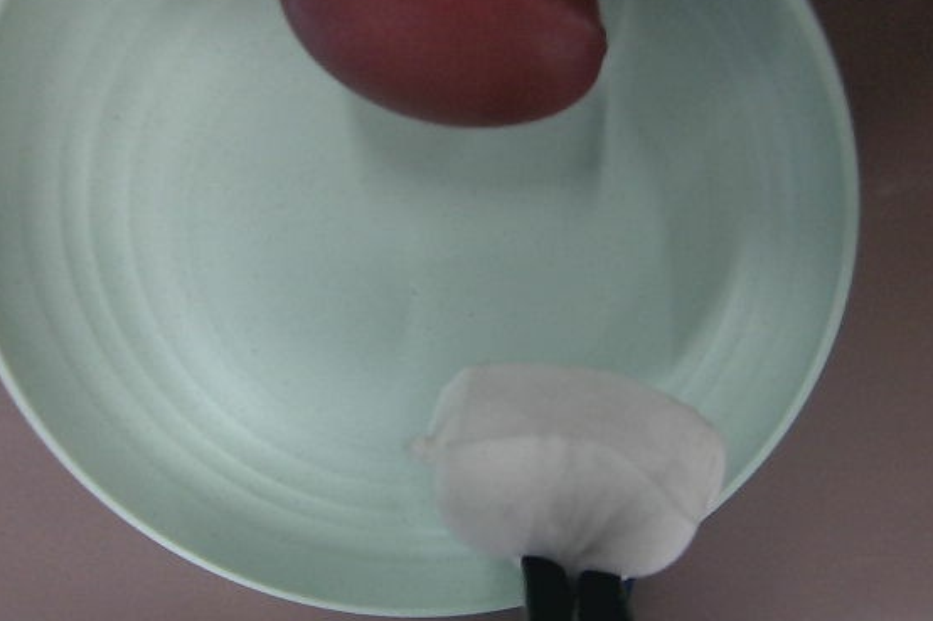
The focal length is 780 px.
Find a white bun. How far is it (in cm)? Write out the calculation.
Position in the image: (571, 487)
Edges: (422, 437), (718, 500)
Span in the image = sqrt((718 - 422)**2 + (500 - 437)**2) = 303 px
Physical span ~ 6.5 cm
Distance from the camera = focal length * physical span / span in the image = 780 * 6.5 / 303 = 16.7 cm
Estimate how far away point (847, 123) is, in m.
0.164
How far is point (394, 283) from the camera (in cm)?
20.1
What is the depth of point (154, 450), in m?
0.205
